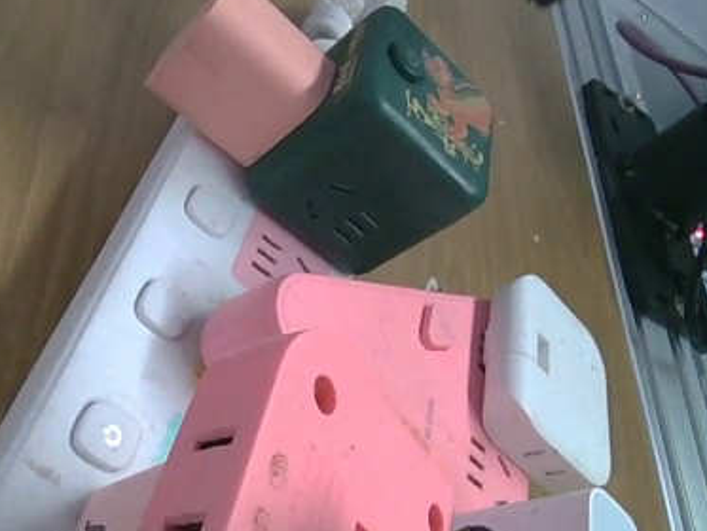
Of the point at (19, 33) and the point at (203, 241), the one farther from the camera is the point at (19, 33).
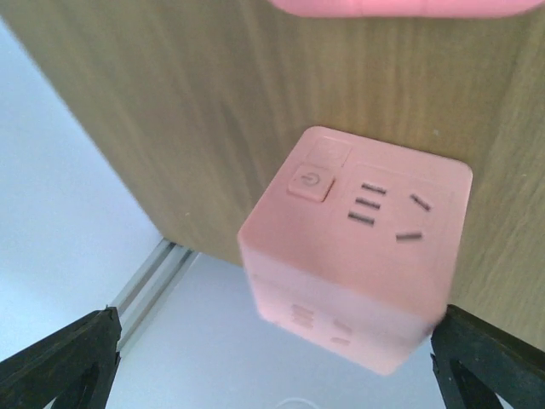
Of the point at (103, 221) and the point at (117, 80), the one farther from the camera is the point at (103, 221).
